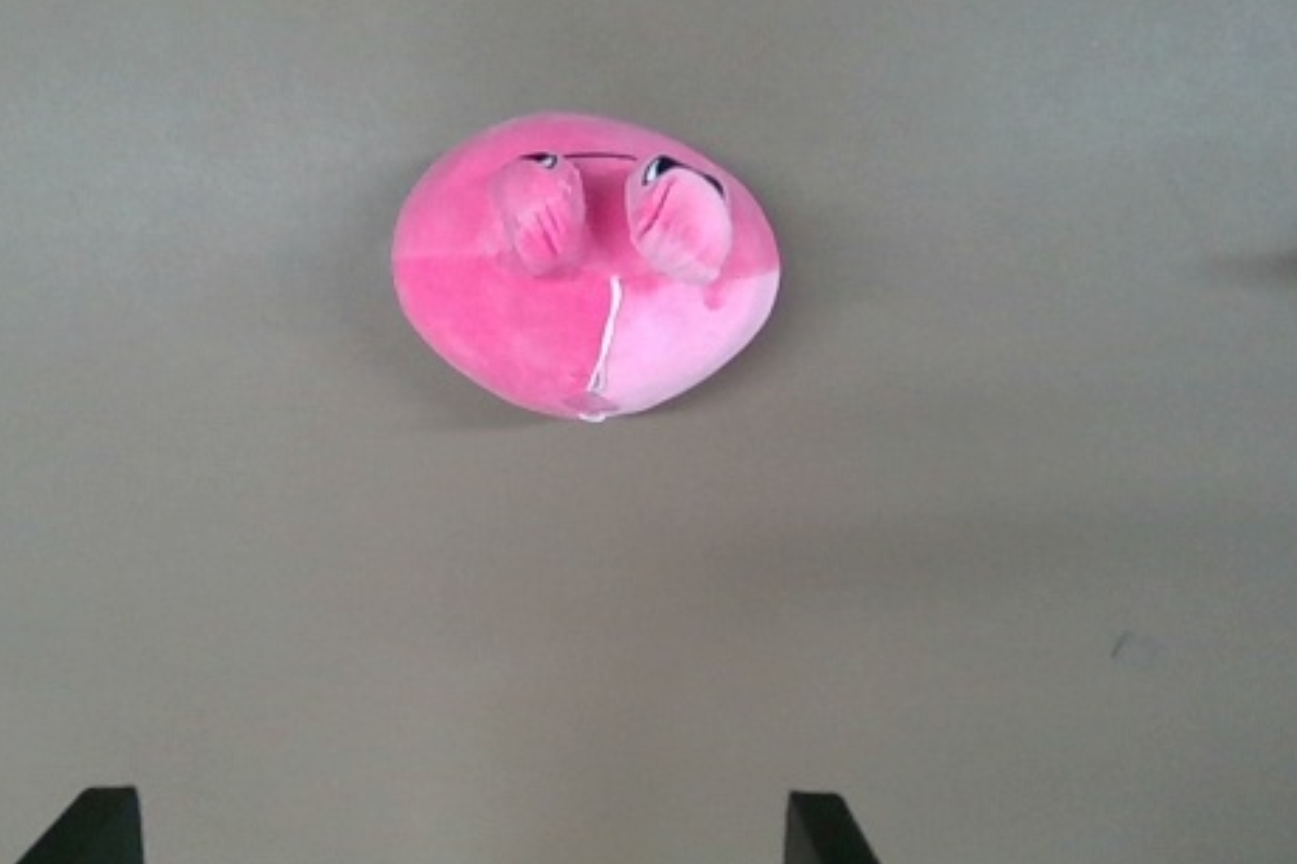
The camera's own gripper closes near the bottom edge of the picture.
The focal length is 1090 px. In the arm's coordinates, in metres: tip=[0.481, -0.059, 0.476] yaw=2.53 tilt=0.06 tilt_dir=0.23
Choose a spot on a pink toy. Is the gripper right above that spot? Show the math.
Pink toy: at (589, 263)
Spot straight below the gripper: (547, 443)
Offset right in the picture ~ 0.024 m
Offset up in the picture ~ 0.100 m
Picture right, in the arm's axes = (cos(yaw), sin(yaw)) = (cos(2.53), sin(2.53)) = (-0.819, 0.574)
Picture up, in the arm's axes = (-sin(yaw), cos(yaw)) = (-0.574, -0.819)
Move = offset right * picture right + offset up * picture up = 0.024 * (-0.819, 0.574) + 0.100 * (-0.574, -0.819) = (-0.077, -0.068) m
Goal = tip + move = (0.481, -0.059) + (-0.077, -0.068) = (0.404, -0.127) m
Distance to move = sqrt((-0.077)**2 + (-0.068)**2) = 0.103 m
Lined up (within 0.02 m)? 0.103 >= 0.02, so no
